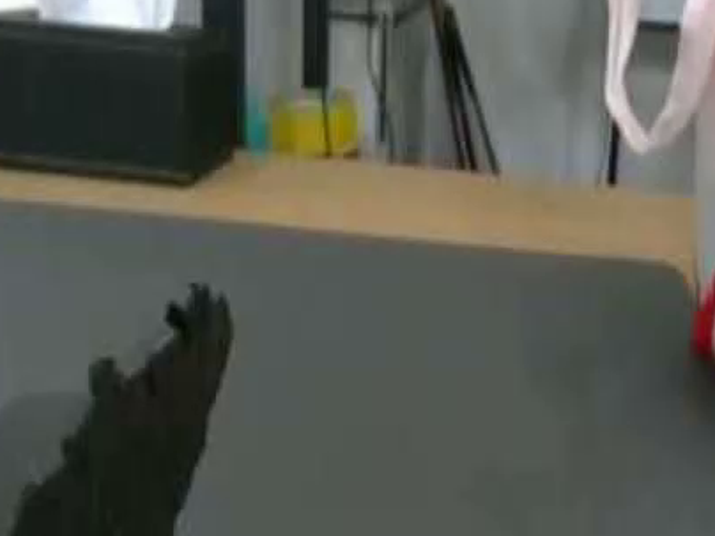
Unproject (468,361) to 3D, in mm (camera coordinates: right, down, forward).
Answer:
(63, 40, 480)

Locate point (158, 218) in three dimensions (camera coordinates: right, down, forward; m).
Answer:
(-0.146, -0.027, 0.694)

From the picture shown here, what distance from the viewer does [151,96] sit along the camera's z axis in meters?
0.77

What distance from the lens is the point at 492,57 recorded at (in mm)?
2985

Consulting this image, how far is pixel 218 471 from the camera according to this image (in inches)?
15.10

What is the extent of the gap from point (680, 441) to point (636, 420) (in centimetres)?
2.7

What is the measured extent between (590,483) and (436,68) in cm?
249.0

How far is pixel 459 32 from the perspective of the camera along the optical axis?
2727 mm

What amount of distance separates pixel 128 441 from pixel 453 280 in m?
0.50

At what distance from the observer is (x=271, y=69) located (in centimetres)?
135.0

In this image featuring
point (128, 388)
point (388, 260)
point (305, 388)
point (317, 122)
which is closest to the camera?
point (128, 388)

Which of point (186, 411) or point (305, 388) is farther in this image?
point (305, 388)

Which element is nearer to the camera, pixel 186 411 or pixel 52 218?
pixel 186 411

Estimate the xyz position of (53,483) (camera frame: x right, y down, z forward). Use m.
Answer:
(-0.028, 0.016, 0.087)

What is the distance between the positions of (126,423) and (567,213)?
0.69 m

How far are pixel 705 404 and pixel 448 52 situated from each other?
2.32 metres

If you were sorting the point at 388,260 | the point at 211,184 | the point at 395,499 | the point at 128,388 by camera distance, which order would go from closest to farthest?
the point at 128,388 → the point at 395,499 → the point at 388,260 → the point at 211,184

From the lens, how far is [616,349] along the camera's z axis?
0.50 metres

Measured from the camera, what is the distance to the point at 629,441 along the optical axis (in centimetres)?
40.0

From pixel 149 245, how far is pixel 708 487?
418 millimetres

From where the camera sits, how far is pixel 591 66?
2927 mm

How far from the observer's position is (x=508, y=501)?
0.36m

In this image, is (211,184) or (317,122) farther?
(317,122)
